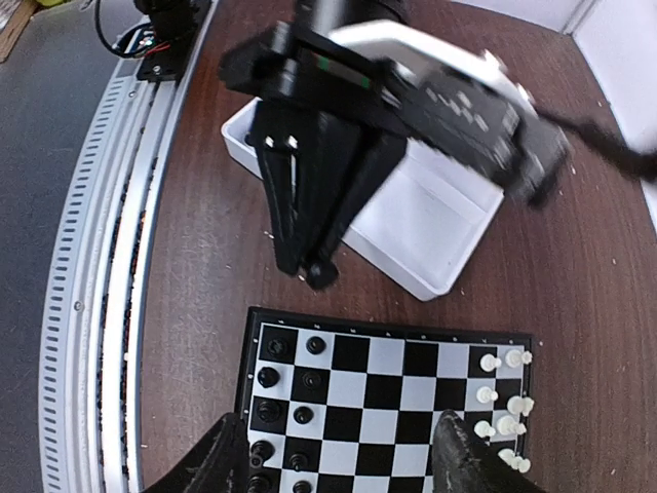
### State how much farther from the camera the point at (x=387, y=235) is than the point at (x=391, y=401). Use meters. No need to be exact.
0.06

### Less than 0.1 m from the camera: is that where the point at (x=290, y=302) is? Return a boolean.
False

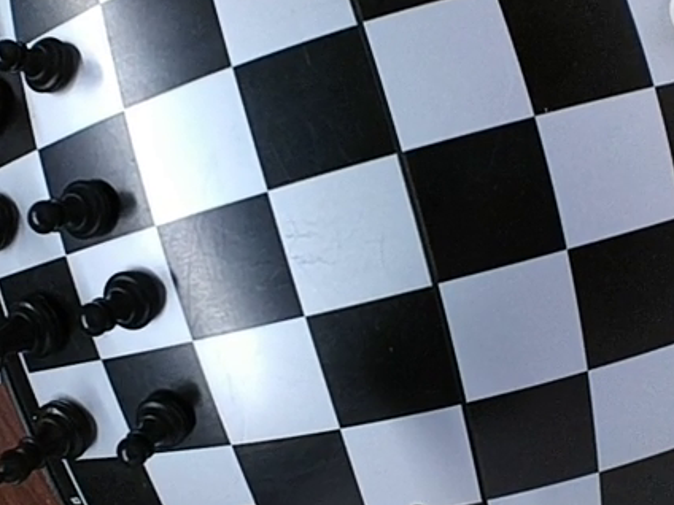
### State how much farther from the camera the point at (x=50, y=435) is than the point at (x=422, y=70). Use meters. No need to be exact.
0.02

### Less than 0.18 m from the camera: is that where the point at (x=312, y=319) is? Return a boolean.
True

